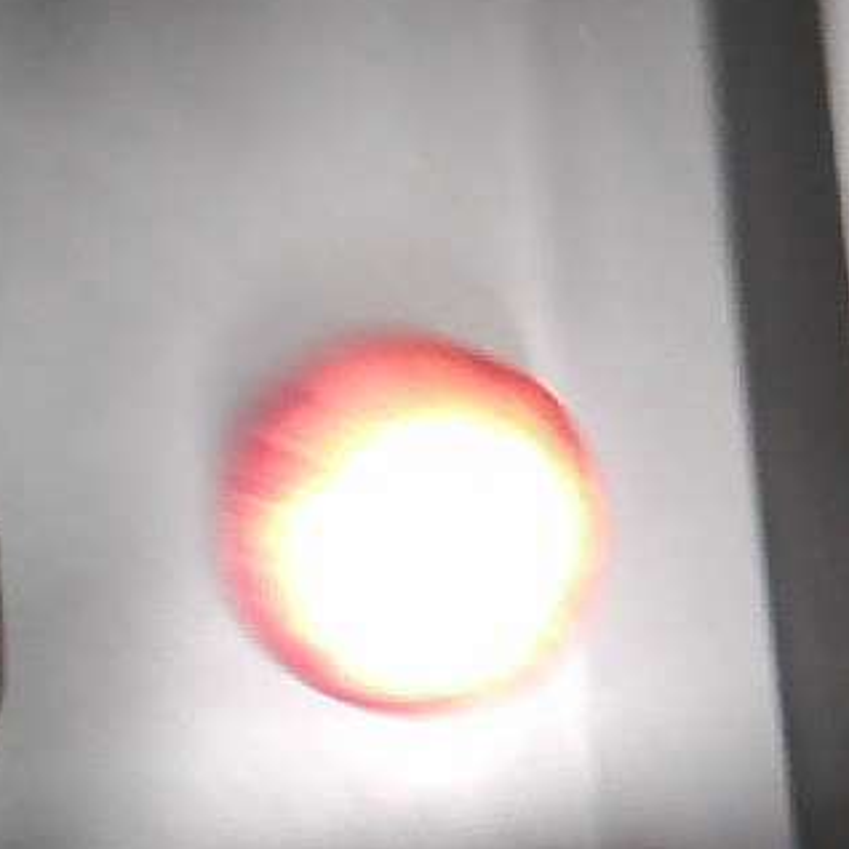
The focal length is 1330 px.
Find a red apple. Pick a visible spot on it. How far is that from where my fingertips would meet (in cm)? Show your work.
Where the fingertips would meet: at (448, 615), depth ~ 12.0 cm
Red apple: at (412, 524), depth ~ 25.2 cm
Ahead = object depth - fingertip depth = 25.2 - 12.0 = 13.2 cm
Right of the fingertips ~ -0.7 cm
Down from the fingertips ~ 1.6 cm
Total distance = sqrt(ahead**2 + right**2 + down**2) = sqrt(13.2**2 + (-0.7)**2 + 1.6**2) = 13.3 cm
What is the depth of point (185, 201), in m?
0.32
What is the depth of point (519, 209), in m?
0.32
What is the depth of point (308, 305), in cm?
31.7
